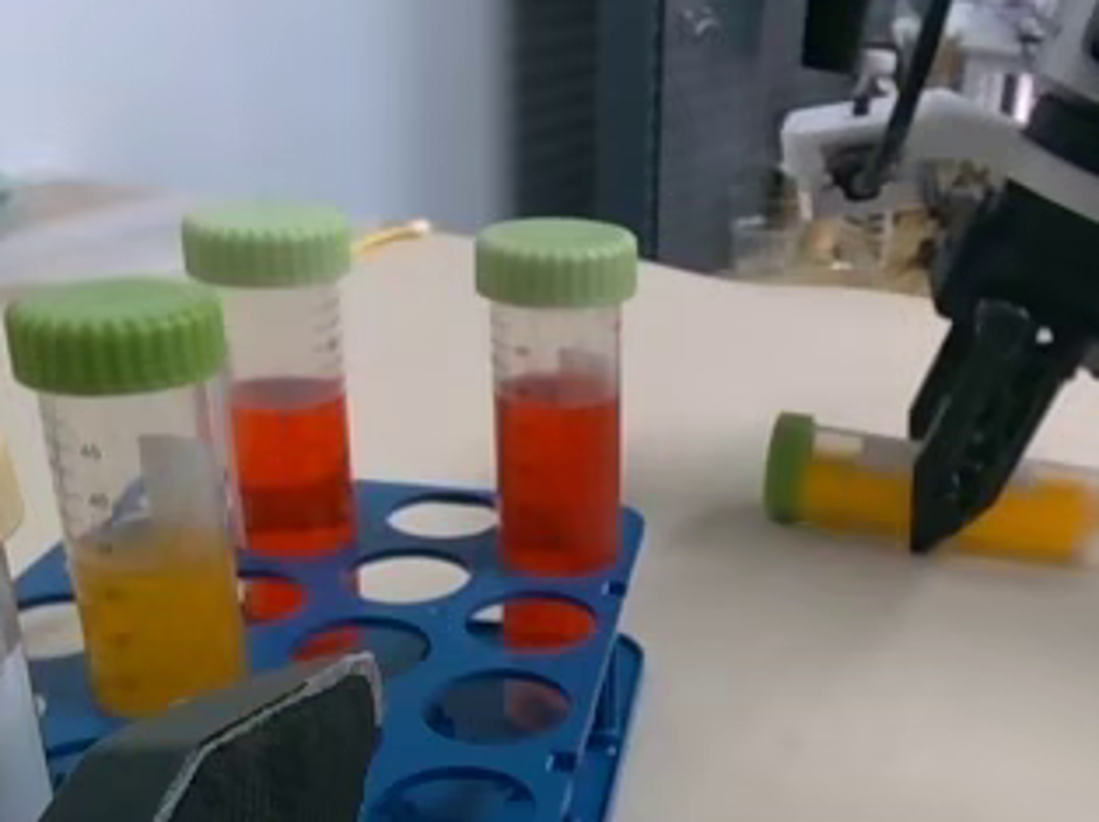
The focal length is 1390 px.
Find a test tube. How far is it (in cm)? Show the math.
Position in the image: (117, 358)
Endpoints: (60, 506), (229, 482)
Span in pixels = √((229 − 60)² + (506 − 482)²) = 171 px
Actual span ≈ 2.8 cm
Distance from the camera = focal length × actual span / span in pixels = 1390 × 2.8 / 171 = 22.8 cm
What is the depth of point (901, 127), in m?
0.390
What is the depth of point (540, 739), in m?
0.253
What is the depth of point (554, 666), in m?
0.279
